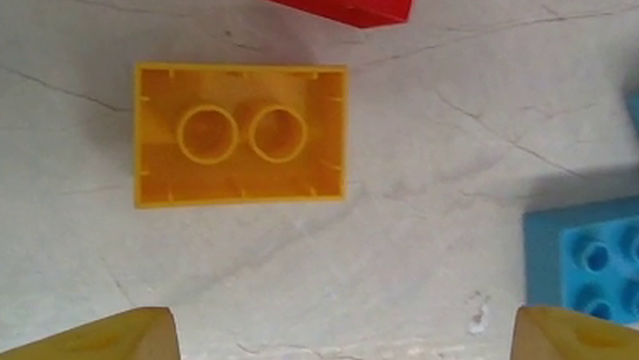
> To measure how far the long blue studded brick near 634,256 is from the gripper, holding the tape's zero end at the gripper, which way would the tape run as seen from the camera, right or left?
right
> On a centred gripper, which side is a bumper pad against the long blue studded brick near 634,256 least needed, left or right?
left
